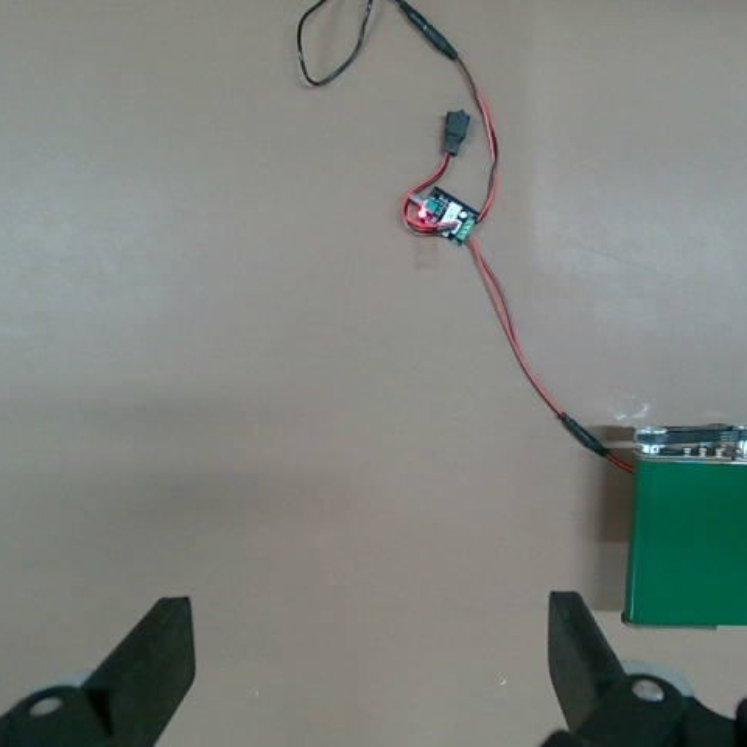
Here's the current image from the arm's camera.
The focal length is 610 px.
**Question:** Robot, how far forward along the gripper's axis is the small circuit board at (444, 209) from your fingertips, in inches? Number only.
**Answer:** 16.0

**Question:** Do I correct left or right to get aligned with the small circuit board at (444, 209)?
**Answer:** right

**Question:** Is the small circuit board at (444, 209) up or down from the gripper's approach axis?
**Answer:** up

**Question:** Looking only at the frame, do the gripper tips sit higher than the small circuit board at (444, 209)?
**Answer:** no

